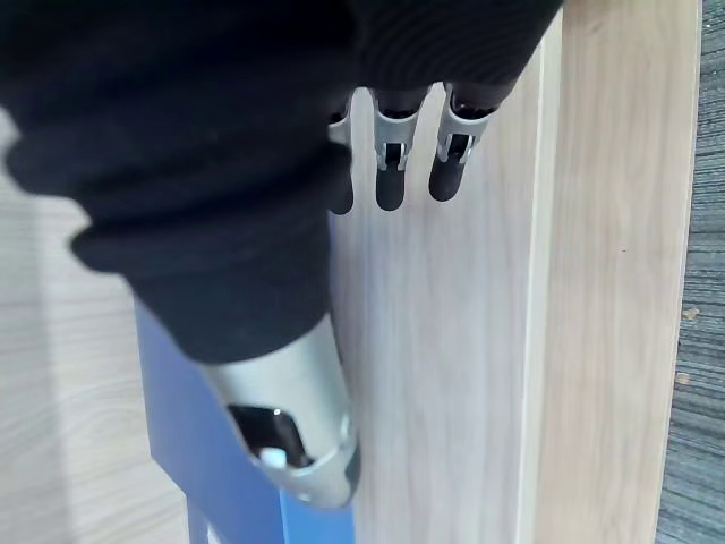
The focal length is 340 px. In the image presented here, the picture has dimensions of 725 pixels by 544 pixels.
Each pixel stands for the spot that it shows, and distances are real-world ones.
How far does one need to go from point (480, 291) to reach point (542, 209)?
3.9 cm

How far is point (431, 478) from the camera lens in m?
0.17

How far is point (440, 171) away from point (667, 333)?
44.0cm

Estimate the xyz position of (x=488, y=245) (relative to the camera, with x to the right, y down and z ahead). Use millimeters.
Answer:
(56, -16, 141)

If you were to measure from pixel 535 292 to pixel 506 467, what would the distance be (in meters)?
0.07

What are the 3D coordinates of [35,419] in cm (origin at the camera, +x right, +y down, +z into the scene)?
(-24.7, 10.6, 26.6)

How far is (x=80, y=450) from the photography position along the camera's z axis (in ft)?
0.94

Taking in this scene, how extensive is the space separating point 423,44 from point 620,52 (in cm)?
52.0

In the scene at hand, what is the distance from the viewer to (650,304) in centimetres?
40.6

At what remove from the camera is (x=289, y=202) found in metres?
0.05

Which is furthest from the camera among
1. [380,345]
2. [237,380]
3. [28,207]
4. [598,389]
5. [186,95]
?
[598,389]

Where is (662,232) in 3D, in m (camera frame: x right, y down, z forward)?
(0.360, -0.060, 0.395)

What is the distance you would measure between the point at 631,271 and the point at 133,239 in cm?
52.5

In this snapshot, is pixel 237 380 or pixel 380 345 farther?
pixel 380 345

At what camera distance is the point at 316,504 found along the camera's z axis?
0.09 m

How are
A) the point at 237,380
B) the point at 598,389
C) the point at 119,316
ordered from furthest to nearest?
the point at 598,389 > the point at 119,316 > the point at 237,380

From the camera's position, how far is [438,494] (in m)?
0.17

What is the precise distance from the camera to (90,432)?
290mm

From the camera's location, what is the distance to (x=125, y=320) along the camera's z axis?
305 millimetres

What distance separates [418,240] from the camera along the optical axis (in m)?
0.17

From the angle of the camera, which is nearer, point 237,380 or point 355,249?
point 237,380
